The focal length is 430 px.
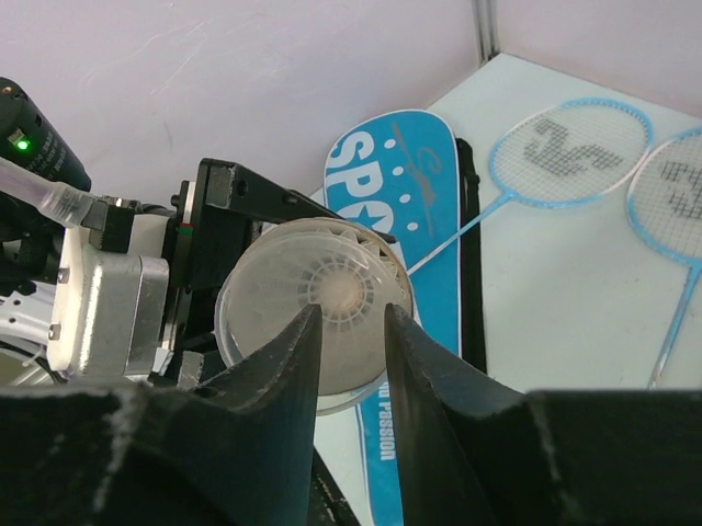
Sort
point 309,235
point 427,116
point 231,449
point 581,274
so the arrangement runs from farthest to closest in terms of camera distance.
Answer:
point 427,116 > point 581,274 > point 309,235 > point 231,449

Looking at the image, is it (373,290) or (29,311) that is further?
(29,311)

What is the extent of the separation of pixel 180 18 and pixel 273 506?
66.9 centimetres

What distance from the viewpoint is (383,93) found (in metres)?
0.824

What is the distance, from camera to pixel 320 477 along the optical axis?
0.506m

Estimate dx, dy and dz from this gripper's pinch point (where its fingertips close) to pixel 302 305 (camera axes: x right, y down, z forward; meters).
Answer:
(-0.019, -0.002, 0.011)

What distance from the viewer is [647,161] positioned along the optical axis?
587 mm

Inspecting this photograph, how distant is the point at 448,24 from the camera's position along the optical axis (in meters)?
0.807

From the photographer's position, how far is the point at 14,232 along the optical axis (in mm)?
213

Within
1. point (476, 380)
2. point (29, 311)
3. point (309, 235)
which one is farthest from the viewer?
point (29, 311)

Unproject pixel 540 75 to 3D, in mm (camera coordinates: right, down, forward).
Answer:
(332, -344, 766)

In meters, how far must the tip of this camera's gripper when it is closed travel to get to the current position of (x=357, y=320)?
0.010

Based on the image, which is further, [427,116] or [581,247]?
[427,116]

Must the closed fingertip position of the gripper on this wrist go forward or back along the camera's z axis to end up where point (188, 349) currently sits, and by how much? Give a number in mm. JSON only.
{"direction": "forward", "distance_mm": 60}

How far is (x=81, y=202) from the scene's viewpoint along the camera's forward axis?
15.8 cm

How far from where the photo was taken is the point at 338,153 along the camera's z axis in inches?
31.48

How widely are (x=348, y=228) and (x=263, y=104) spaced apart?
0.625m

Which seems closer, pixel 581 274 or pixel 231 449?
pixel 231 449

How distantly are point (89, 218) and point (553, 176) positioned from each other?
0.616 m

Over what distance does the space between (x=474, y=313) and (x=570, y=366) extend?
4.92 inches

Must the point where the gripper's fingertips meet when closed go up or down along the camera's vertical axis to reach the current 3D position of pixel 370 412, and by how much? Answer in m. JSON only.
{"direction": "down", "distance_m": 0.159}

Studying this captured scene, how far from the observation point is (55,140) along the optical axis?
0.643 ft

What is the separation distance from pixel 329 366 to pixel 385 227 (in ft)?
1.733

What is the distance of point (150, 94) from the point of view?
0.613m

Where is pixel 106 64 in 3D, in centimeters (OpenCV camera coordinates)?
(-33.1, -26.8, 56.3)

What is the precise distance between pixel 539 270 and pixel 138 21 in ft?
2.020

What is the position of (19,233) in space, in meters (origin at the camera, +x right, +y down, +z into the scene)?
(-0.171, -0.016, 0.215)
